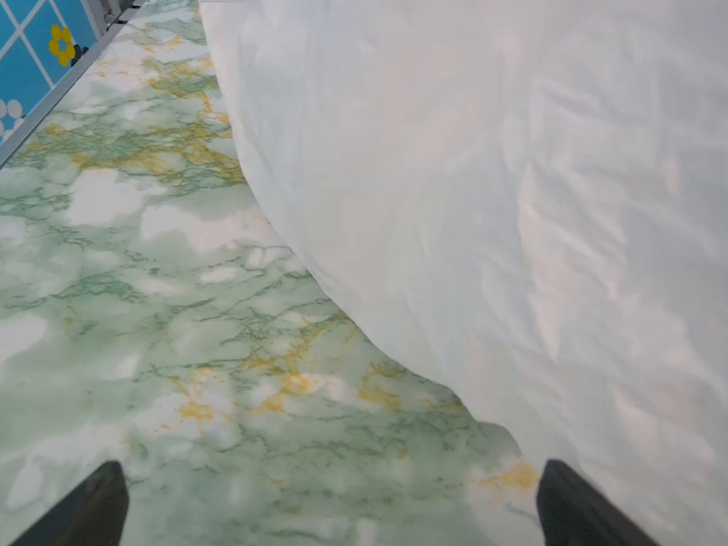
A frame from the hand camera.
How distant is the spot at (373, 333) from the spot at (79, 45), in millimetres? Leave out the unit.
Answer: 400
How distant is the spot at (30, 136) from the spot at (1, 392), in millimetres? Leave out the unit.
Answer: 163
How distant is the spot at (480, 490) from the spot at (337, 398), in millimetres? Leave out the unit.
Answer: 58
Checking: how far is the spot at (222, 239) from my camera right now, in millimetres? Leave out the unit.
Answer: 209
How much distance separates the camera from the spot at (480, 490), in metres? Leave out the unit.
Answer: 0.157
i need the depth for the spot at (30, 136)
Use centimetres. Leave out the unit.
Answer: 24.2
